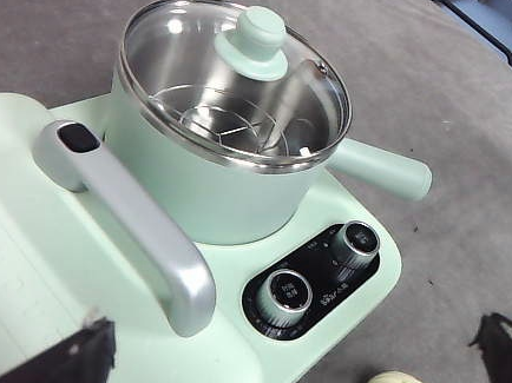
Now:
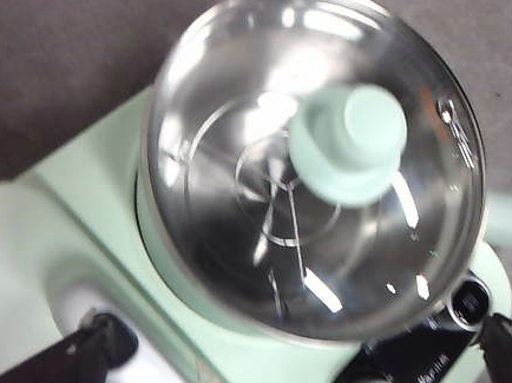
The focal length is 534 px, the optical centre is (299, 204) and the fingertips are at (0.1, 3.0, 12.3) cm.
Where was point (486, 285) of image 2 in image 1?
[374, 230]
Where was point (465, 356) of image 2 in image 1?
[362, 287]
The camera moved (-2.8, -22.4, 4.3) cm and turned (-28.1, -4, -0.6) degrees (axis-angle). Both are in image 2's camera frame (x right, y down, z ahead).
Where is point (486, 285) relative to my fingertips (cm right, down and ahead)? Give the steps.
Match in image 1: (374, 230)
Lens distortion: small
With the camera's turn undone = (374, 230) rotated by (28.1, 4, 0.6) degrees = (424, -49)
Parallax in y = -49 - 285 = -334 px
Pixels from centre = -49 - 204 = -253 px
Depth = (focal length * move down - pixels from centre * move ahead) / parallax = (534 * (-22.4) - (-253) * 4.3) / (-334) = (-11961.6 - (-1087.9)) / (-334) = -10873.7 / (-334) = 32.6 cm
Right of the camera = (x - centre x) * depth / focal length = (486 - 299) * 32.6 / 534 = 11.4 cm
Down from the camera = (y - centre y) * depth / focal length = (285 - 204) * 32.6 / 534 = 4.9 cm
From the fingertips = (right, down, depth) - fingertips = (11.4, 4.9, 32.6) - (0.1, 3.0, 12.3) = (11.3, 1.9, 20.3) cm
Would the fingertips close on that exact spot? no
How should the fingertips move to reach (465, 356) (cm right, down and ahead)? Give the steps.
Match in image 1: (362, 287)
Lens distortion: small
With the camera's turn undone = (362, 287) rotated by (28.1, 4, 0.6) degrees = (405, 18)
Parallax in y = 18 - 356 = -338 px
Pixels from centre = 18 - 204 = -186 px
Depth = (focal length * move down - pixels from centre * move ahead) / parallax = (534 * (-22.4) - (-186) * 4.3) / (-338) = (-11961.6 - (-799.8)) / (-338) = -11161.8 / (-338) = 33.0 cm
Right of the camera = (x - centre x) * depth / focal length = (465 - 299) * 33.0 / 534 = 10.3 cm
Down from the camera = (y - centre y) * depth / focal length = (356 - 204) * 33.0 / 534 = 9.4 cm
From the fingertips = (right, down, depth) - fingertips = (10.3, 9.4, 33.0) - (0.1, 3.0, 12.3) = (10.2, 6.4, 20.7) cm
Would the fingertips close on that exact spot? no
